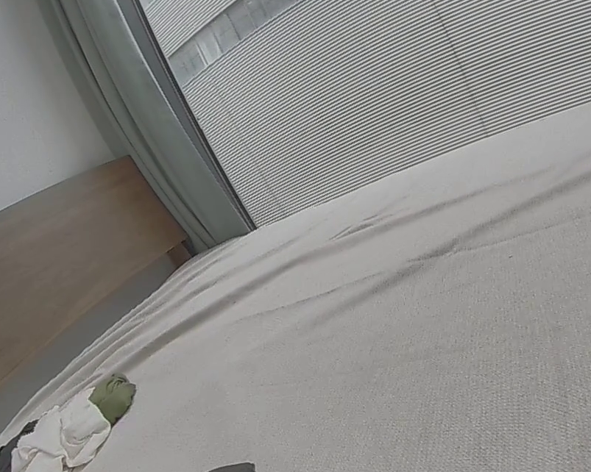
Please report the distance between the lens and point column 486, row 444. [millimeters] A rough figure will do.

Estimated at 153 millimetres.

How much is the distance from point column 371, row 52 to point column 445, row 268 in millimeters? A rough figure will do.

My estimate is 934 millimetres.

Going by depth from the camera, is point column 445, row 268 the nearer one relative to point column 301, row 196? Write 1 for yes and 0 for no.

1

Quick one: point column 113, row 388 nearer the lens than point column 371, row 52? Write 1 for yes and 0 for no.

1

